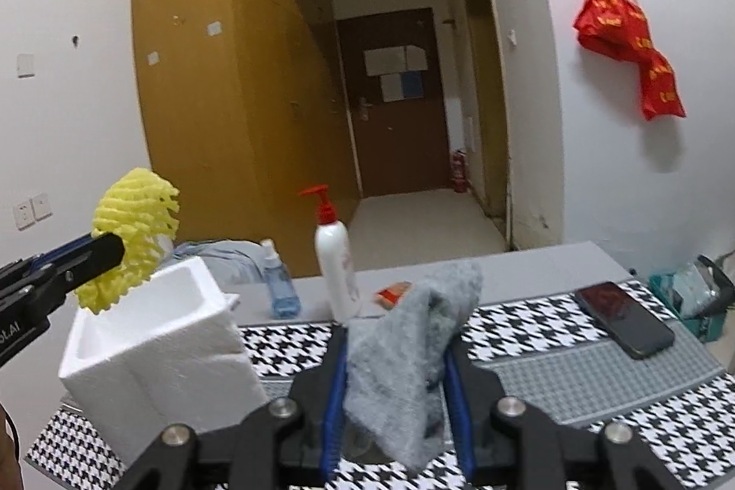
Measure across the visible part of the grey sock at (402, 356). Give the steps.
Physical size ≈ 2.7 cm
Edges: (348, 343), (443, 366)
Apparent size = sqrt((443 - 348)^2 + (366 - 343)^2) = 98 px
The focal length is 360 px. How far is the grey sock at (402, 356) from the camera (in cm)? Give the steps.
Depth = focal length * physical size / apparent size = 360 * 2.7 / 98 = 9.9 cm
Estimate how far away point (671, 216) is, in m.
1.34
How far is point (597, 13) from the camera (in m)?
0.97
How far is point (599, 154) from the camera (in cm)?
126.9
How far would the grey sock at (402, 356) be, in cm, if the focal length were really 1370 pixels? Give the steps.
Depth = focal length * physical size / apparent size = 1370 * 2.7 / 98 = 37.7 cm
